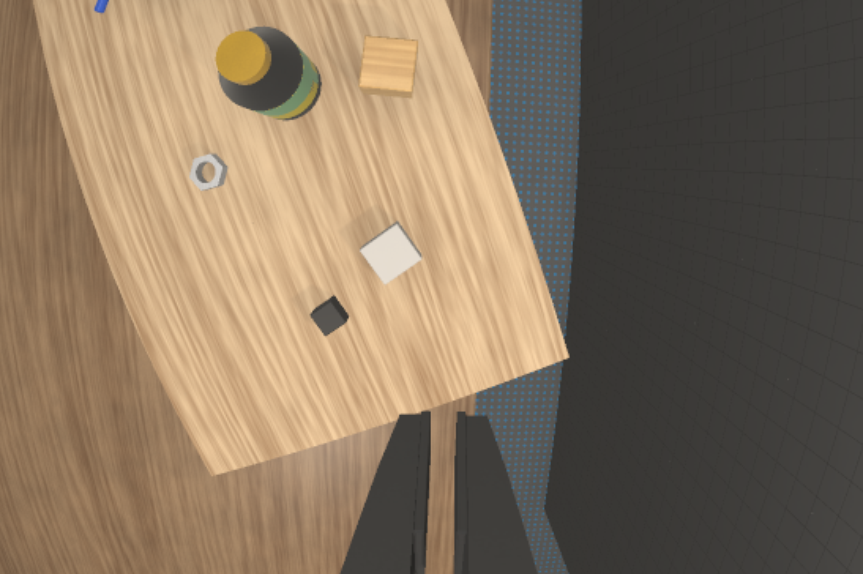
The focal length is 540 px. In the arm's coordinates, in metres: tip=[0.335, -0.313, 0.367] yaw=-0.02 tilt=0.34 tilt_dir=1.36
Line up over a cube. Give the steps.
Cube: pixel (330, 316)
Going straight down, the gripper lands at: (420, 241)
Gap right in the picture: about -0.068 m
Gap up in the picture: about -0.055 m
Picture right, in the arm's axes = (cos(yaw), sin(yaw)) = (cos(-0.02), sin(-0.02)) = (1.000, -0.020)
Picture up, in the arm's axes = (-sin(yaw), cos(yaw)) = (0.020, 1.000)
Move = gap right * picture right + gap up * picture up = -0.068 * (1.000, -0.020) + (-0.055) * (0.020, 1.000) = (-0.069, -0.054) m
New position = tip + move = (0.335, -0.313) + (-0.069, -0.054) = (0.266, -0.367) m
Length of the move = sqrt((-0.069)^2 + (-0.054)^2) = 0.088 m
Lined up already (within 0.02 m)? 0.088 >= 0.02, so no
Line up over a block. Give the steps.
Block: pixel (390, 253)
Going straight down, the gripper lands at: (420, 241)
Gap right in the picture: about -0.022 m
Gap up in the picture: about -0.006 m
Picture right, in the arm's axes = (cos(yaw), sin(yaw)) = (cos(-0.02), sin(-0.02)) = (1.000, -0.020)
Picture up, in the arm's axes = (-sin(yaw), cos(yaw)) = (0.020, 1.000)
Move = gap right * picture right + gap up * picture up = -0.022 * (1.000, -0.020) + (-0.006) * (0.020, 1.000) = (-0.022, -0.006) m
New position = tip + move = (0.335, -0.313) + (-0.022, -0.006) = (0.313, -0.319) m
Length of the move = sqrt((-0.022)^2 + (-0.006)^2) = 0.023 m
Lined up already (within 0.02 m)? 0.023 >= 0.02, so no
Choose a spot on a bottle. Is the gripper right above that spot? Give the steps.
Bottle: pixel (267, 73)
Going straight down, the gripper lands at: (420, 241)
Gap right in the picture: about -0.093 m
Gap up in the picture: about 0.112 m
Picture right, in the arm's axes = (cos(yaw), sin(yaw)) = (cos(-0.02), sin(-0.02)) = (1.000, -0.020)
Picture up, in the arm's axes = (-sin(yaw), cos(yaw)) = (0.020, 1.000)
Move = gap right * picture right + gap up * picture up = -0.093 * (1.000, -0.020) + 0.112 * (0.020, 1.000) = (-0.091, 0.114) m
New position = tip + move = (0.335, -0.313) + (-0.091, 0.114) = (0.244, -0.199) m
Length of the move = sqrt((-0.091)^2 + 0.114^2) = 0.146 m
Lined up (within 0.02 m)? 0.146 >= 0.02, so no
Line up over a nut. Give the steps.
Nut: pixel (199, 177)
Going straight down, the gripper lands at: (420, 241)
Gap right in the picture: about -0.175 m
Gap up in the picture: about 0.051 m
Picture right, in the arm's axes = (cos(yaw), sin(yaw)) = (cos(-0.02), sin(-0.02)) = (1.000, -0.020)
Picture up, in the arm's axes = (-sin(yaw), cos(yaw)) = (0.020, 1.000)
Move = gap right * picture right + gap up * picture up = -0.175 * (1.000, -0.020) + 0.051 * (0.020, 1.000) = (-0.174, 0.054) m
New position = tip + move = (0.335, -0.313) + (-0.174, 0.054) = (0.161, -0.259) m
Length of the move = sqrt((-0.174)^2 + 0.054^2) = 0.182 m
Lined up already (within 0.02 m)? 0.182 >= 0.02, so no
